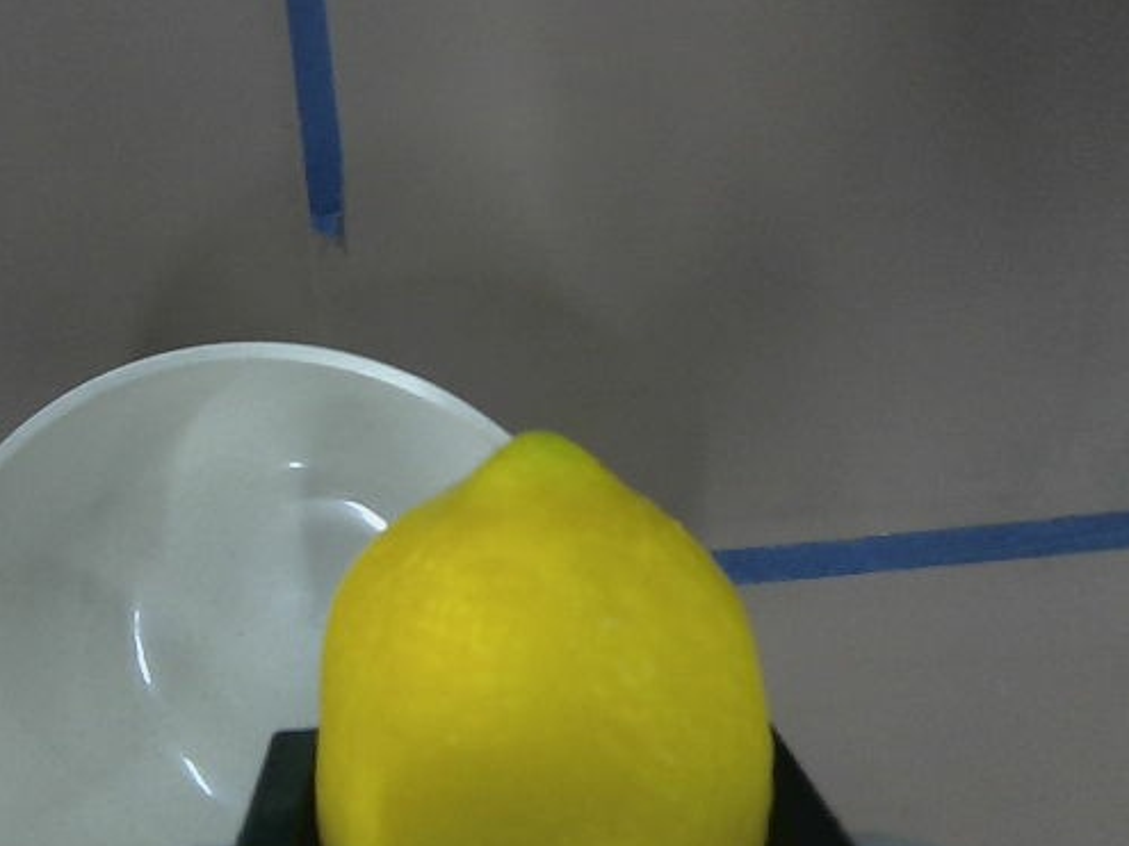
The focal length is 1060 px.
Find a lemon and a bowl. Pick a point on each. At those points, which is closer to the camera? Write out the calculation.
Lemon: pixel (543, 774), depth ≈ 11.8 cm
Bowl: pixel (128, 575), depth ≈ 27.6 cm
Depths: 11.8 < 27.6
Answer: lemon
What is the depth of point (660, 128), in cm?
26.7
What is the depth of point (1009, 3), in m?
0.26
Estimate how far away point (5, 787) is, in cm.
23.7
